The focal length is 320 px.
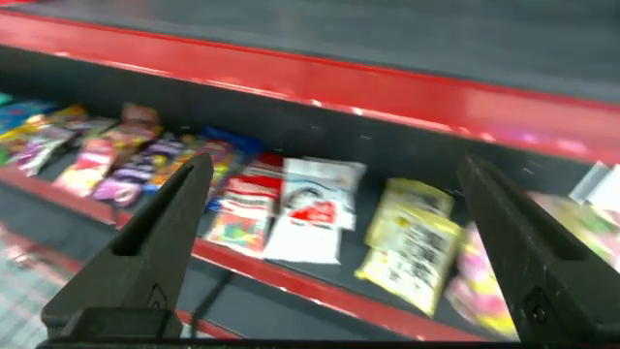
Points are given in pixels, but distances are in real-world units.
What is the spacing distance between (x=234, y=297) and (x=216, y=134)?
49.4cm

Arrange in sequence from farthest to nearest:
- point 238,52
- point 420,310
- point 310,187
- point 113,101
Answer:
point 113,101
point 310,187
point 420,310
point 238,52

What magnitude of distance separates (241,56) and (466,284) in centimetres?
45.1

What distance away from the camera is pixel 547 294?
74mm

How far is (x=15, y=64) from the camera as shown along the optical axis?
994 mm

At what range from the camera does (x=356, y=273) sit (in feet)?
1.883

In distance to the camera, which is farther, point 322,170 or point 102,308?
point 322,170

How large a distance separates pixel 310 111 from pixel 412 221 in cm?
31.5

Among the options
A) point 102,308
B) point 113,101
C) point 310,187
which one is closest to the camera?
point 102,308

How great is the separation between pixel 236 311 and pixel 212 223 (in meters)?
0.407

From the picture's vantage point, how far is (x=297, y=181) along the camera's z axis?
2.202ft

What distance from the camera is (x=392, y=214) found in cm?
64.1

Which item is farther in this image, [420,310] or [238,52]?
[420,310]

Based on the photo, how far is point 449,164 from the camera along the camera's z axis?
670 mm

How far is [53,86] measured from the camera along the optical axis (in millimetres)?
1002

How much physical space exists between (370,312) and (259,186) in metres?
0.324

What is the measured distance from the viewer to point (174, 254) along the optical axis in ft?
0.296

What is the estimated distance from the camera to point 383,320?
562 millimetres

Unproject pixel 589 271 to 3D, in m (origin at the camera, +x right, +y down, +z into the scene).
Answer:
(0.063, 0.022, 0.073)

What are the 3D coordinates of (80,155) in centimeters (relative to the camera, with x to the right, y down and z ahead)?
(-57.9, -5.2, 79.8)

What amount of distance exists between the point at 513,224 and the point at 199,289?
103.7 centimetres

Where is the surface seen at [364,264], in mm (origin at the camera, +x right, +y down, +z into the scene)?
(97, 160, 582)

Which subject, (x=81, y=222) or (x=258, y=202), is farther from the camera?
(x=81, y=222)
